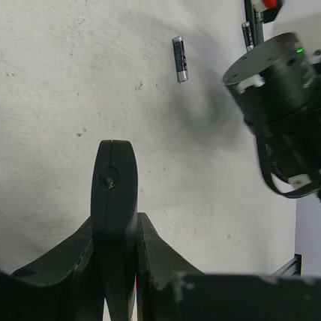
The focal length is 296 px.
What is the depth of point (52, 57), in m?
0.190
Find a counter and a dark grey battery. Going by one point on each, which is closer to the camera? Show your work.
Counter: at (6, 112), depth ≈ 16.8 cm
Dark grey battery: at (179, 61), depth ≈ 29.6 cm
Comparison: 16.8 < 29.6
Closer: counter
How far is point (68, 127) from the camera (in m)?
0.201
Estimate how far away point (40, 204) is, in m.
0.187
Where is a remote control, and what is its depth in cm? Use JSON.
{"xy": [116, 217], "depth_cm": 8.2}
